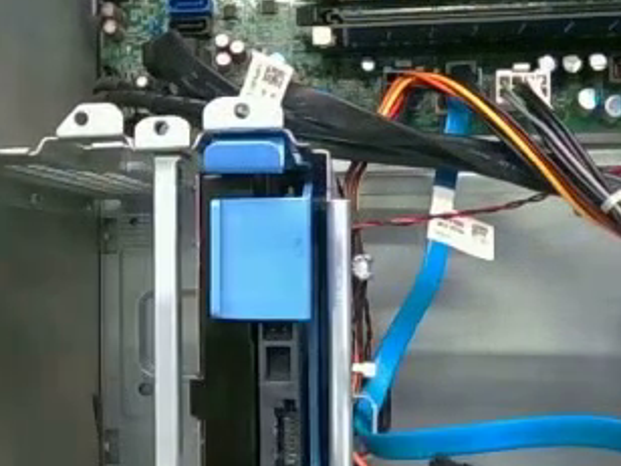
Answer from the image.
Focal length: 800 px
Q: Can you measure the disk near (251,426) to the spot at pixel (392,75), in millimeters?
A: 159 mm
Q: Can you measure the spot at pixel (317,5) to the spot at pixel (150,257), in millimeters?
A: 122 mm
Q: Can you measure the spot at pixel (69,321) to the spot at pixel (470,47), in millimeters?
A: 181 mm
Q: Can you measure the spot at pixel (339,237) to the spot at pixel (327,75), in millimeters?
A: 145 mm
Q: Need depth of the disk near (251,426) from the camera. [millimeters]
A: 176 mm
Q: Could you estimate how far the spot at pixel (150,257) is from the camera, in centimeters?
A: 33.2 cm
